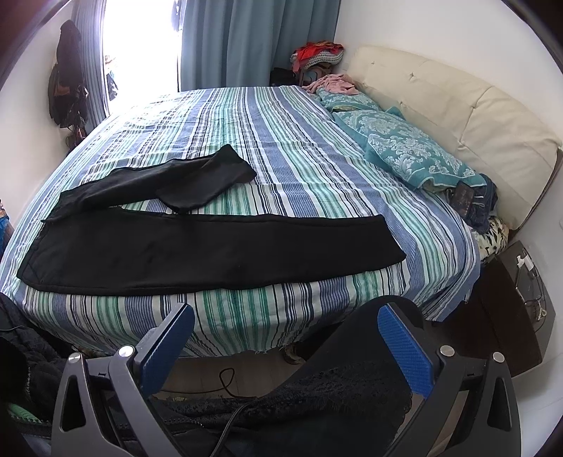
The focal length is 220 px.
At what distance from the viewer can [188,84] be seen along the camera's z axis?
1.791 metres

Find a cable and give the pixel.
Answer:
(229, 383)

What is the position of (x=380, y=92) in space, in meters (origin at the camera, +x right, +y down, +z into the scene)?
(0.602, -0.946, 1.028)

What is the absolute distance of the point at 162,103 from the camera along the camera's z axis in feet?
3.536

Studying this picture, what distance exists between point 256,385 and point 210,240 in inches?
20.70

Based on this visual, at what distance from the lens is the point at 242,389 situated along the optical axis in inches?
22.79

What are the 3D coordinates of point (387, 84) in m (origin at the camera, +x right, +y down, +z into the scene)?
(0.621, -0.952, 0.940)

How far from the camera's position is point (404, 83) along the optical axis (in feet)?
2.671

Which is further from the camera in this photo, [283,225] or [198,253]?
[283,225]

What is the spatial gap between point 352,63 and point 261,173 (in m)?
1.504

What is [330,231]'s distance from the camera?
415 millimetres

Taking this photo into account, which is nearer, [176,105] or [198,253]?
[198,253]

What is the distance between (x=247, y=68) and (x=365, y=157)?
201.1 cm

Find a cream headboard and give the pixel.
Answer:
(457,102)

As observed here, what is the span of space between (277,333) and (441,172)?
68.2 cm

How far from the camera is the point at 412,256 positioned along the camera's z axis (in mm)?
407

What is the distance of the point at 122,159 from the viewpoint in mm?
567

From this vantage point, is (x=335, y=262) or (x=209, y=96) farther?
(x=209, y=96)

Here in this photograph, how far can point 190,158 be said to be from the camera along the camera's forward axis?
588 millimetres

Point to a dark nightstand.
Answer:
[510,309]
